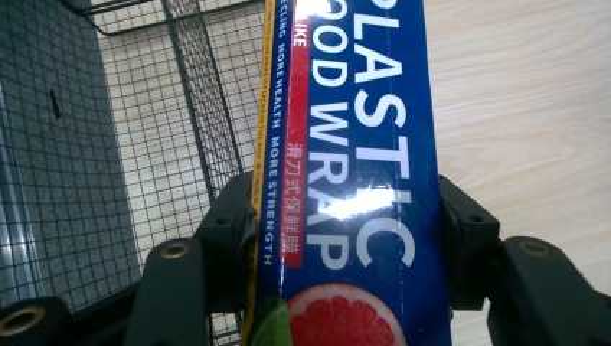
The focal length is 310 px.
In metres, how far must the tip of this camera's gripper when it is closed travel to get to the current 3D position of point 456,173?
0.28

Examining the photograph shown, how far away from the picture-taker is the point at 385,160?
87 mm

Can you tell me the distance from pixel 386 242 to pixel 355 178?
0.061 ft

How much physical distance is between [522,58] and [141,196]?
0.46 metres

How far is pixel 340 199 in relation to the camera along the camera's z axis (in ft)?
0.27

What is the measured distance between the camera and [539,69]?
36.1cm

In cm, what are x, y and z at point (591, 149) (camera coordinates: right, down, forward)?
(32.5, -2.7, 35.3)

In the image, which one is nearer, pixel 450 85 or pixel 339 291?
pixel 339 291

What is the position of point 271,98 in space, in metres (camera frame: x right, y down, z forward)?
(-0.010, -0.022, 0.092)

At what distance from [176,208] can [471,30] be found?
1.300 ft

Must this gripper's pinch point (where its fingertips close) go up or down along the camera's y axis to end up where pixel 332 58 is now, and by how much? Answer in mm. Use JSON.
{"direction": "up", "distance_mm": 42}

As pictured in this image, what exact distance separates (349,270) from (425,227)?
24 mm

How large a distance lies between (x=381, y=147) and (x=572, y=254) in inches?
15.11

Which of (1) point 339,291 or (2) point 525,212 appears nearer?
(1) point 339,291

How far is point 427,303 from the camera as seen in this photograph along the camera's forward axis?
0.08m

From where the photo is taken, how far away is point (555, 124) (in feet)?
1.16

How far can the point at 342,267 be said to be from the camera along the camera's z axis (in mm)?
77

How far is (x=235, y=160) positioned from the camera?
34.5cm

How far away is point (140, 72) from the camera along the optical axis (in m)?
0.36

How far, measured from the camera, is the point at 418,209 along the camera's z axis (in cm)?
8.4

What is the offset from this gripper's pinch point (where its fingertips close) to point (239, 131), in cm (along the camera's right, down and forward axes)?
(-8.3, -5.3, 23.5)

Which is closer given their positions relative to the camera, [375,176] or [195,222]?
[375,176]

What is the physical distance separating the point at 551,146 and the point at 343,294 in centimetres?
39.2

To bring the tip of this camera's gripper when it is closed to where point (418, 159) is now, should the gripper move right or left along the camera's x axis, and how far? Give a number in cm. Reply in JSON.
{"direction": "right", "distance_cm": 2.2}

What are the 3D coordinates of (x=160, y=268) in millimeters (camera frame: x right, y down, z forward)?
(-29, 19, 63)
